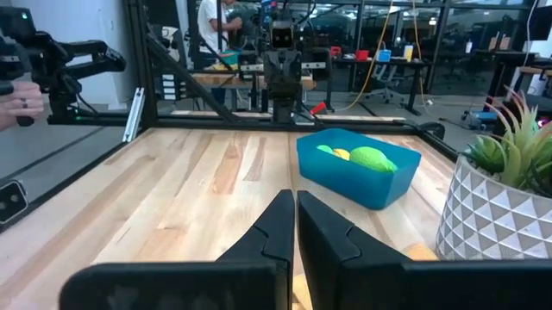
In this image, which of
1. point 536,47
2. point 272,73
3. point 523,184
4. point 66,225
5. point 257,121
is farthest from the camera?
point 536,47

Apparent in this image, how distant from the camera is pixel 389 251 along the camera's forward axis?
64 mm

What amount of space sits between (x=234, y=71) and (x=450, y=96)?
410.0 cm

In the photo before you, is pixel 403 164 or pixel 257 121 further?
pixel 257 121

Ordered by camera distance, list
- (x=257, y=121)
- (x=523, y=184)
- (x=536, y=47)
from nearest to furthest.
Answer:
(x=523, y=184) → (x=257, y=121) → (x=536, y=47)

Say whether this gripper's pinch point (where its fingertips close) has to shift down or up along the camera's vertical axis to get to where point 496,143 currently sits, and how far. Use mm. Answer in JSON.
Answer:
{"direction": "up", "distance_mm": 30}

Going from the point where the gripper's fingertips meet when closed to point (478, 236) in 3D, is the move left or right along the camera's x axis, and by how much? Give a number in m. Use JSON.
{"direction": "right", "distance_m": 0.186}

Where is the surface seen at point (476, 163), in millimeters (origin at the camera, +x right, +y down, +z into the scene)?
(219, 9, 301)

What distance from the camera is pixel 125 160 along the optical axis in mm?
562

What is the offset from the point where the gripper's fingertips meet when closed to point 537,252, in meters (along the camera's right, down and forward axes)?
(0.214, 0.065, 0.128)

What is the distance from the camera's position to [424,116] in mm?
4259

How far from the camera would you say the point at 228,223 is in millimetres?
386

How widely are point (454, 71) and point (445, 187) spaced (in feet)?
15.86

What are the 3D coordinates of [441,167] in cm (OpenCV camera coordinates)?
(34.2, 2.7, 57.2)

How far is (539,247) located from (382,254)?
0.889 ft

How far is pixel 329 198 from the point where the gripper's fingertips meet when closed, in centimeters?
35.6

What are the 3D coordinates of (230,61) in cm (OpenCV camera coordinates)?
(-34.7, -73.7, 221.8)

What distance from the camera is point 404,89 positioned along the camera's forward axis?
4741 mm

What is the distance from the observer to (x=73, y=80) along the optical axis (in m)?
0.74

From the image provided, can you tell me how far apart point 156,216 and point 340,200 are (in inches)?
10.96

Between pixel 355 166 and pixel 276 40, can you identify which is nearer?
pixel 355 166

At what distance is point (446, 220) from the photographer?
1.025 feet

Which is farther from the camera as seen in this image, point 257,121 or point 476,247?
point 257,121

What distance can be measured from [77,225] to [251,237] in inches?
15.85

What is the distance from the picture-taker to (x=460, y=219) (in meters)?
0.29

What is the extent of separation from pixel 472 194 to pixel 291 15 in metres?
0.49

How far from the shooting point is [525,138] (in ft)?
0.79
